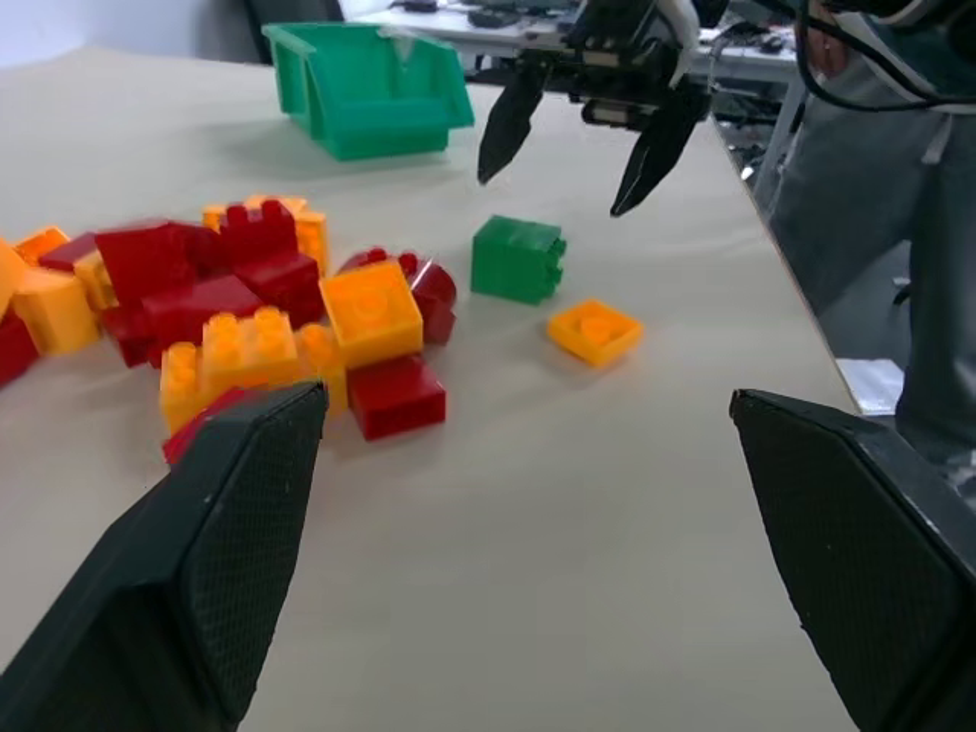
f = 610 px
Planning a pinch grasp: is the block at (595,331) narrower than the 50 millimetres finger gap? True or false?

true

